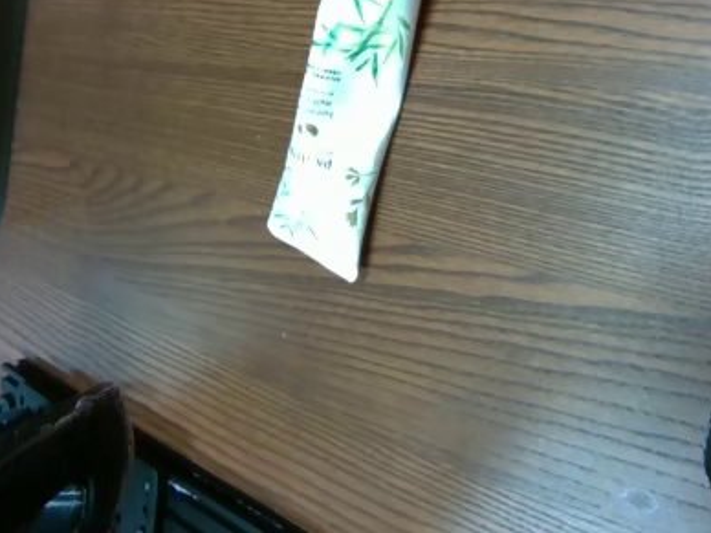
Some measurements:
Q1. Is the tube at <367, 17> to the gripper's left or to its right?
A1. Left.

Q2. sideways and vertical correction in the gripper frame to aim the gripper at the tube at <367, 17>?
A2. Left 2.7 cm; up 2.9 cm.

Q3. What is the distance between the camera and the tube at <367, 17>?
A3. 31.1 cm.

